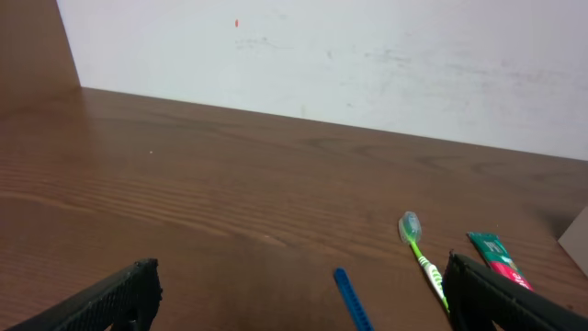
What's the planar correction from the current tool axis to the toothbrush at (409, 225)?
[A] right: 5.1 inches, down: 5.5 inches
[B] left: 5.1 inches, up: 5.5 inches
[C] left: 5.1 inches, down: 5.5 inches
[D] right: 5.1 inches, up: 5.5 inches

[A] right: 5.1 inches, down: 5.5 inches

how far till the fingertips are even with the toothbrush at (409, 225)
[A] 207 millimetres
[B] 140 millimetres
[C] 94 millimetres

[A] 207 millimetres

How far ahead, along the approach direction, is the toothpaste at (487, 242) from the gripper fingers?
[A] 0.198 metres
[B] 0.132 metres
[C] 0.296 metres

[A] 0.198 metres

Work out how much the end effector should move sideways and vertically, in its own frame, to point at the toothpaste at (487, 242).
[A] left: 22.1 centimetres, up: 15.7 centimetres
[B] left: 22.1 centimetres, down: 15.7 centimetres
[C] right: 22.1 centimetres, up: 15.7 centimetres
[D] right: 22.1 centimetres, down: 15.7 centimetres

[D] right: 22.1 centimetres, down: 15.7 centimetres

